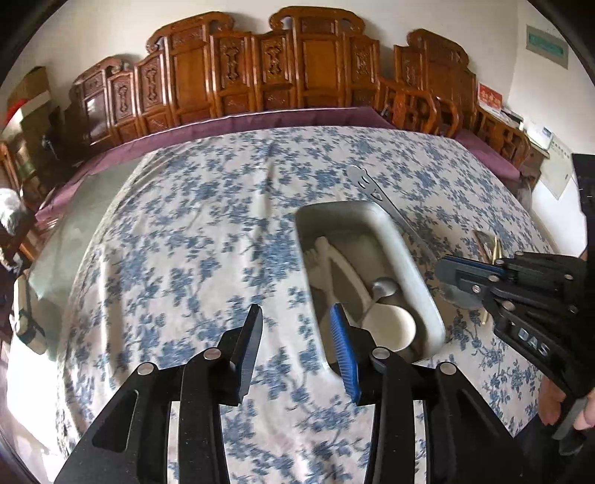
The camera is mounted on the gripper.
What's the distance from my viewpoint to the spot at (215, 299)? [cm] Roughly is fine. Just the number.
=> 26
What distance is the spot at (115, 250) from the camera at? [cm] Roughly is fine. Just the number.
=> 31
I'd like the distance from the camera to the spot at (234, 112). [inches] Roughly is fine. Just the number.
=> 41
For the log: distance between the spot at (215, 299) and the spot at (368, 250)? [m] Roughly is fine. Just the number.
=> 0.21
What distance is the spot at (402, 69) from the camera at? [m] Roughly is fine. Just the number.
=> 0.92
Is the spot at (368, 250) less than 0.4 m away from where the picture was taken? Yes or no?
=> yes
